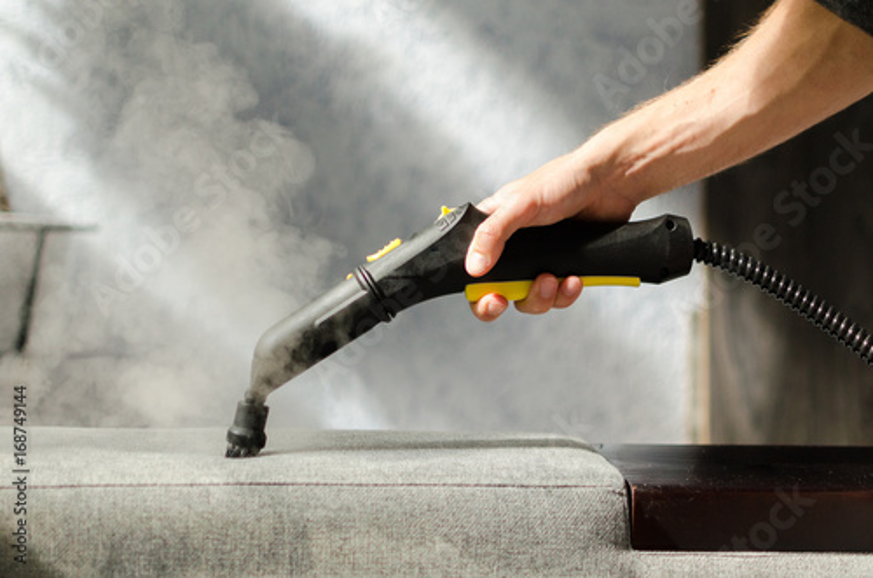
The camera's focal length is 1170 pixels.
The camera sees the handle at (591, 255) at a depth of 656 millimeters.
The yellow handle grip has a depth from the camera of 667 millimeters.
Of the surface at (652, 495) and the surface at (830, 433), the one sitting further away is the surface at (830, 433).
The camera sees the steam cleaner nozzle at a depth of 646 millimeters.
The camera is separated from the surface at (708, 93) by 672 millimeters.
